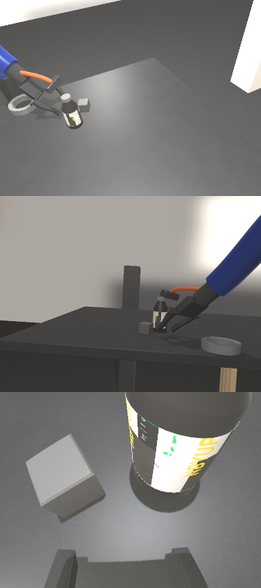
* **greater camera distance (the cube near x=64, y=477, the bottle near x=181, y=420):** the cube
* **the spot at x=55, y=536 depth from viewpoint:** 126 millimeters
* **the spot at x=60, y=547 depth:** 123 millimeters
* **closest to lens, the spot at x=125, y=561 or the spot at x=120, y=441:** the spot at x=125, y=561
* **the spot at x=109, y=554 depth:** 121 millimeters
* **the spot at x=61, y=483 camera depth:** 100 millimeters
